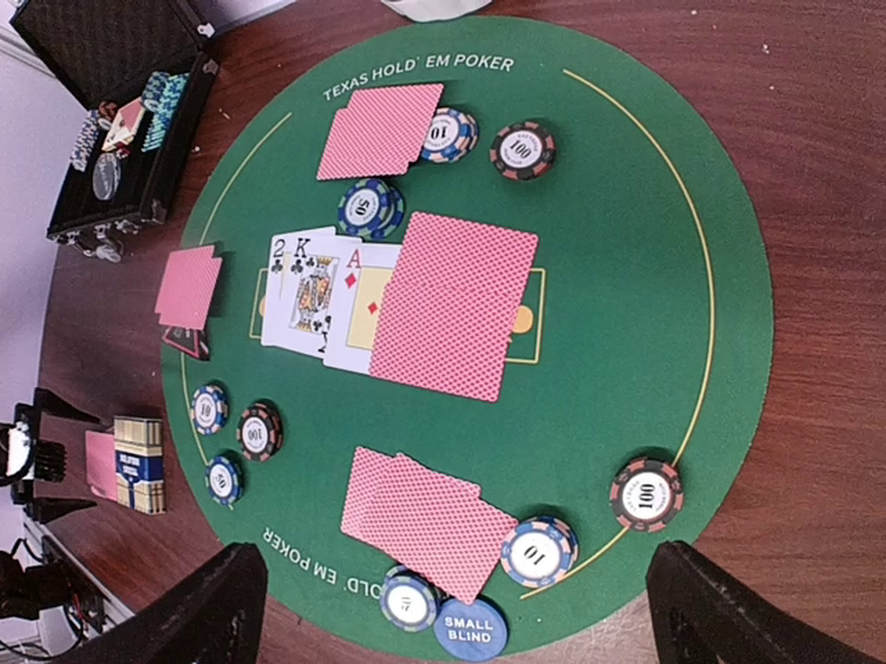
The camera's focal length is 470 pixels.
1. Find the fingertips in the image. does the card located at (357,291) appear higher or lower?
higher
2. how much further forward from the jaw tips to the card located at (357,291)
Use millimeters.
roughly 237mm
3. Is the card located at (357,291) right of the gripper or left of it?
left
